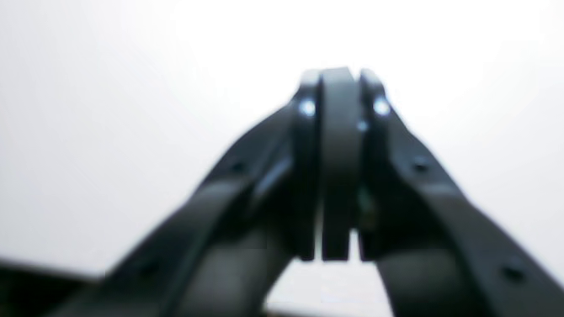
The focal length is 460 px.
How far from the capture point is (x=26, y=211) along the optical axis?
0.221 metres

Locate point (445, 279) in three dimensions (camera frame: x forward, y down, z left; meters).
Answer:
(0.069, 0.019, -0.025)

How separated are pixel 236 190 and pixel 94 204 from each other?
0.161m

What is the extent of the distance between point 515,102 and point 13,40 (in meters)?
0.255

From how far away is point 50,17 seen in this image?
0.806 ft

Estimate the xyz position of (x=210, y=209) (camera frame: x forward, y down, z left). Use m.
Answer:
(0.075, 0.008, 0.011)

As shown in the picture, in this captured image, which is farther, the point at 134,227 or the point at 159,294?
the point at 134,227

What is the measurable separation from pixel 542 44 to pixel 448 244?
0.203 m

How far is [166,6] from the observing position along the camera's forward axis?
243 mm

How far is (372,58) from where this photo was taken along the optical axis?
0.225 m

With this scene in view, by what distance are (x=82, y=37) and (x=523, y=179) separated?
22.9cm

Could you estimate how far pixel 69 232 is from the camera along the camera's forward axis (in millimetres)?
217

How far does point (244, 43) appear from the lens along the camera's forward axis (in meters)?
0.233

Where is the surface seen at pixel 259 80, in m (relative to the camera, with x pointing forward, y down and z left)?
(0.226, -0.039, 0.010)

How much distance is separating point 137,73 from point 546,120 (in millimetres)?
204

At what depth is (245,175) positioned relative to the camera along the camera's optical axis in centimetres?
8.4

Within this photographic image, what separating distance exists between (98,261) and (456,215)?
7.11 inches

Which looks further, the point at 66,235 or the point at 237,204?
the point at 66,235

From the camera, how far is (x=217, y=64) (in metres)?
0.231

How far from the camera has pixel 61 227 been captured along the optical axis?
21.8 centimetres
